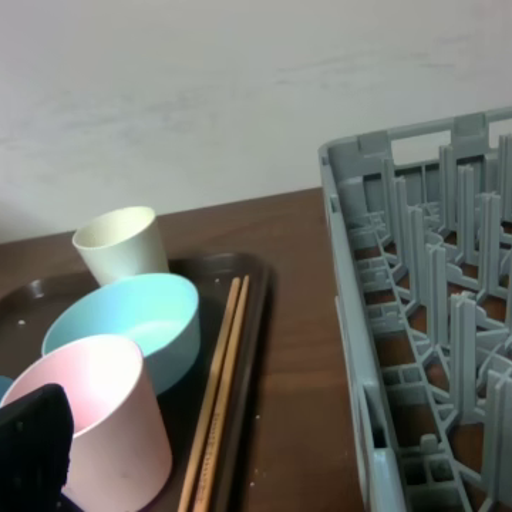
To center the pink cup at (118, 471) on the gripper's axis, what sideways and vertical motion is required?
=> Move 86 mm left and 122 mm down to align with the pink cup at (118, 471).
how far do the fingers have to go forward to get to the pink cup at (118, 471)
=> Around 90 mm to go.
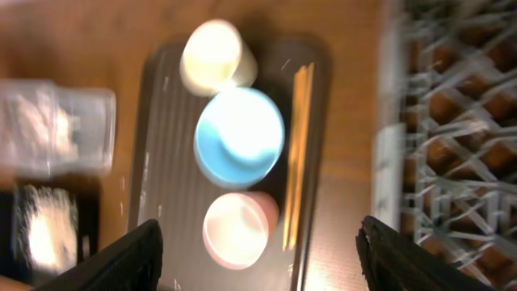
how far do the fingers have to go forward to get to the black tray at (174, 194)
=> Around 278 mm to go.
